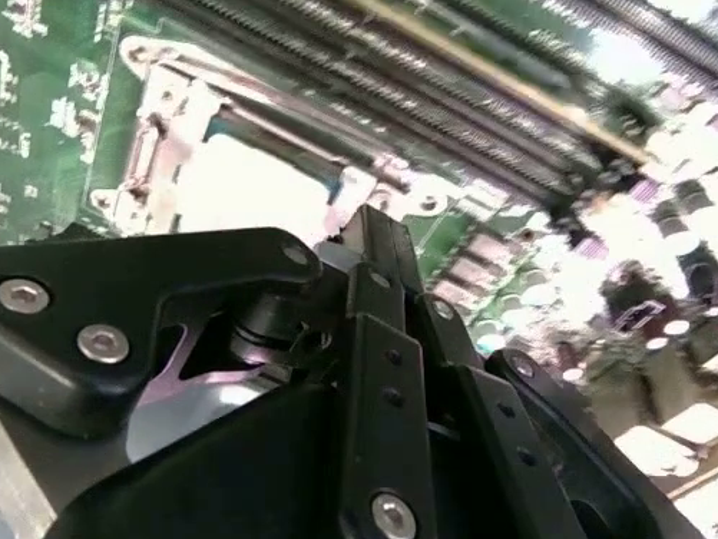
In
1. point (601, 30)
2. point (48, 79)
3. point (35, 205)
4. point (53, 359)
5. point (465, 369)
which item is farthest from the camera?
point (35, 205)

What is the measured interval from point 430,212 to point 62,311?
0.401ft

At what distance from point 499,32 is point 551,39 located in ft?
0.04

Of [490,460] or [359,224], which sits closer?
[490,460]

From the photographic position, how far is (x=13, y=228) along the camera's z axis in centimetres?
20.4

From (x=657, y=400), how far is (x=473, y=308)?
0.07 meters

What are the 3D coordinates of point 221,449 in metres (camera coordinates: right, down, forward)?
(-0.017, 0.022, 0.068)

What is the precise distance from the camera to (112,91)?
16.5 cm

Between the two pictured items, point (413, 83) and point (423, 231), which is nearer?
point (413, 83)

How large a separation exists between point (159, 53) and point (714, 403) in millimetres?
191

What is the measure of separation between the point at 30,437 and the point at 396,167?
0.12m

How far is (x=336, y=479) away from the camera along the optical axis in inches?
2.55

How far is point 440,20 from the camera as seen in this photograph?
0.397ft

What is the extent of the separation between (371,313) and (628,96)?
94mm

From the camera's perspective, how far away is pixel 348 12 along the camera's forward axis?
0.14 m

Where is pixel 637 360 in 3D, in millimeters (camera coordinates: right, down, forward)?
(97, 32, 201)

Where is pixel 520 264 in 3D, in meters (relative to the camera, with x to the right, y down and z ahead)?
(0.051, -0.002, 0.184)

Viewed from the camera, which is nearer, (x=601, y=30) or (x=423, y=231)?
(x=601, y=30)

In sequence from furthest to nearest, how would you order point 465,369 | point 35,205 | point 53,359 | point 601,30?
1. point 35,205
2. point 601,30
3. point 465,369
4. point 53,359

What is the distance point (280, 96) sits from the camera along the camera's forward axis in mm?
158

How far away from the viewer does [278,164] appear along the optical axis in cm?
16.4

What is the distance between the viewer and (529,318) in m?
0.20

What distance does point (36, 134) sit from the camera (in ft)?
0.58
